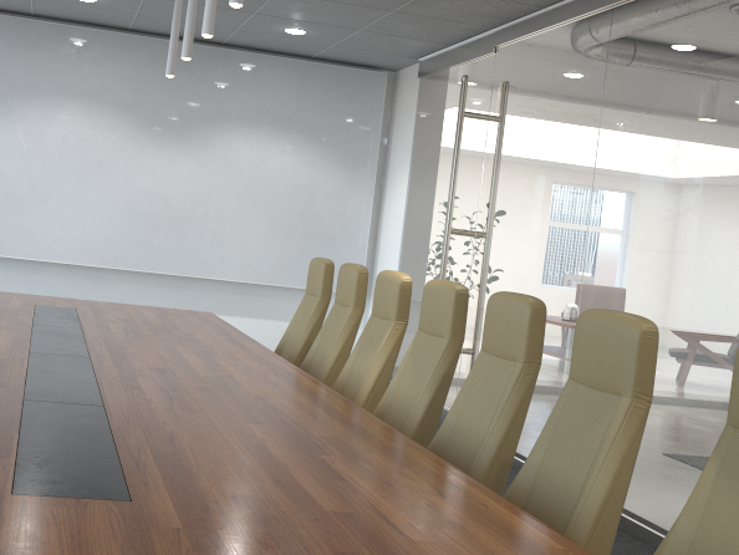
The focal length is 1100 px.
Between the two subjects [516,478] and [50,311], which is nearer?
[516,478]

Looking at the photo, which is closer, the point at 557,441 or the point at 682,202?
the point at 557,441

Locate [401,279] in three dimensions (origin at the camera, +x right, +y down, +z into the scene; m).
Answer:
(0.16, 0.01, 5.82)

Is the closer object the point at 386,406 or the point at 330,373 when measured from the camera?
the point at 386,406

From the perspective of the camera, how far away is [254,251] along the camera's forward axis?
11.9 m

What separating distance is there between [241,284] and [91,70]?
9.19 ft

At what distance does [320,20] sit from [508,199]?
2.49 m

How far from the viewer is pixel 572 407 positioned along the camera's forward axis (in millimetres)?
3806

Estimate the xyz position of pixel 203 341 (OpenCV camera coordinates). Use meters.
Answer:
(-0.92, 0.35, 6.05)

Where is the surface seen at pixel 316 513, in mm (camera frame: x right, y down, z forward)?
(-124, 546, 2585)

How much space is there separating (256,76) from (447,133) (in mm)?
2451

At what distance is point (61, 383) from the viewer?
398 centimetres

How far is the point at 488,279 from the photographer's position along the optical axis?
9.20 m

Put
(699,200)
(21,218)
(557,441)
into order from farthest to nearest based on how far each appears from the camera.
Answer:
(21,218), (699,200), (557,441)

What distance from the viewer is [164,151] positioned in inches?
453

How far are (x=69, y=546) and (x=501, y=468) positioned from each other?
2399 mm

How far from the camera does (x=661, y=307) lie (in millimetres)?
6690

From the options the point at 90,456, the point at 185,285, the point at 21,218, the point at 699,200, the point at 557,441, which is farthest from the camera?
the point at 185,285

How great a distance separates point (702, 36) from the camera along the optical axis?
257 inches

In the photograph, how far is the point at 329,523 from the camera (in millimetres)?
2508

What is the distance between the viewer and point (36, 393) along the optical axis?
3702mm

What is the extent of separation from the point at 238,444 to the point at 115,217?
852 cm

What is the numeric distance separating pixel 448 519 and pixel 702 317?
3.97 metres
